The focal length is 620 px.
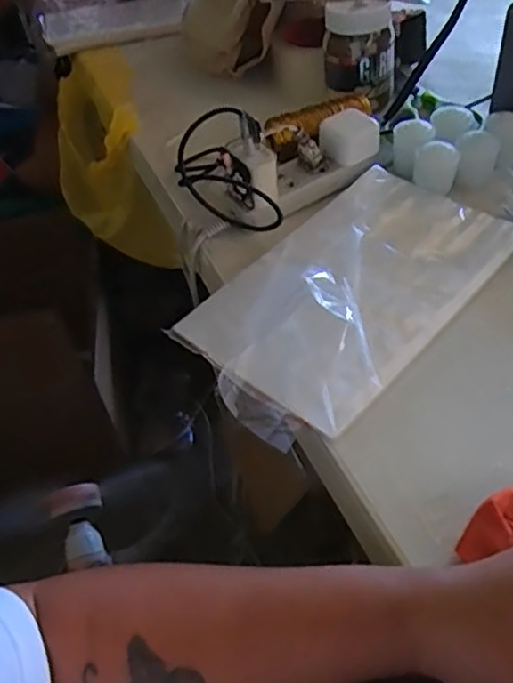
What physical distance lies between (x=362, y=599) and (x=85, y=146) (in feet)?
2.751

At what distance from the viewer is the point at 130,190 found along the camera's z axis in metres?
0.752

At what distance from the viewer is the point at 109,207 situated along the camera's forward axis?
0.782 meters

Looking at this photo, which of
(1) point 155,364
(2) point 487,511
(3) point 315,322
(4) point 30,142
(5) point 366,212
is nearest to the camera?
(2) point 487,511

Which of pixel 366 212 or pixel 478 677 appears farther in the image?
pixel 366 212

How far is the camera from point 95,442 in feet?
4.837

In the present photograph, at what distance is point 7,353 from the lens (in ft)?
4.197

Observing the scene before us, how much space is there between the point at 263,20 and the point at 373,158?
25.1 cm

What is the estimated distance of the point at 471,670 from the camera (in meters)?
0.269

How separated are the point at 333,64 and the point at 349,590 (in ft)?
1.756

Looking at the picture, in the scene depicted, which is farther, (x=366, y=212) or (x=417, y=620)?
(x=366, y=212)

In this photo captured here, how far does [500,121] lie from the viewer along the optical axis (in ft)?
1.854

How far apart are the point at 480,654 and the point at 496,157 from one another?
0.434 m

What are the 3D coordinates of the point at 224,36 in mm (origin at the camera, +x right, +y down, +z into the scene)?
(-38, -369, 744)

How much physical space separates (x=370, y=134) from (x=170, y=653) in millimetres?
457

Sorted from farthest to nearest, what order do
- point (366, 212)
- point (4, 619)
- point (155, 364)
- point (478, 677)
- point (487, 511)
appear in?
point (155, 364) → point (366, 212) → point (487, 511) → point (4, 619) → point (478, 677)

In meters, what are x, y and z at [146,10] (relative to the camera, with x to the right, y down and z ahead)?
(-0.177, -0.533, 0.988)

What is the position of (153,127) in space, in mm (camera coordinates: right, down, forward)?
(-114, -237, 686)

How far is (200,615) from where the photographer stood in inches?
12.10

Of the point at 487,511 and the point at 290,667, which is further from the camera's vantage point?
the point at 487,511

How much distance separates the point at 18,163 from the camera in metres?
1.084

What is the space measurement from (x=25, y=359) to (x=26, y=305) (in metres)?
0.125

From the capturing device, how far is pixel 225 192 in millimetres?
561
